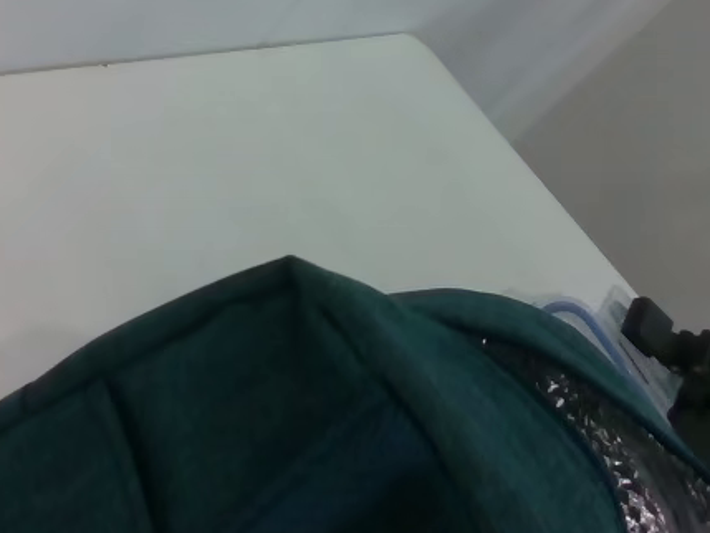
So how far away from us is the point at 513,129 in this picture? No need to be exact.
approximately 1.5 m
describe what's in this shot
A dark green fabric item sits close to the camera on a white surface with a rounded corner, with a shiny, crinkly dark material, a bluish curved strip and some black parts at the right.
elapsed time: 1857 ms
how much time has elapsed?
1857 ms have elapsed.
Check if the point at 533,98 is closer to camera than the point at 240,219.
no
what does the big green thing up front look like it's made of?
It looks like some kind of cloth.
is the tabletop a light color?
Yes, it's white.
What is the distance between the camera and the white counter near 124,184? No need to be exact.
approximately 0.5 m
